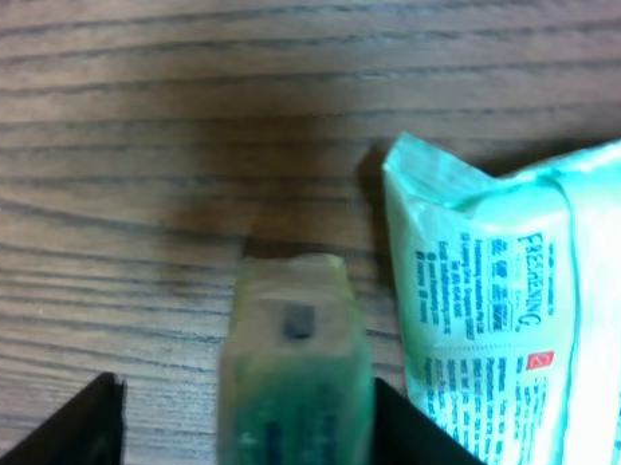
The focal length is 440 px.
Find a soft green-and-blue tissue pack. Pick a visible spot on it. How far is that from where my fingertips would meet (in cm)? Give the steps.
Where the fingertips would meet: pixel (254, 398), depth ≈ 9.5 cm
Soft green-and-blue tissue pack: pixel (295, 393), depth ≈ 6.9 cm
Ahead = object depth - fingertip depth = 6.9 - 9.5 = -2.6 cm
Right of the fingertips ≈ 0.7 cm
Down from the fingertips ≈ -1.0 cm
Total distance = √(ahead² + right² + down²) = √((-2.6)² + 0.7² + (-1.0)²) = 2.9 cm
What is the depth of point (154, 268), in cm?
11.8
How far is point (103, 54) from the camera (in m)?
0.102
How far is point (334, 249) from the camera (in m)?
0.113
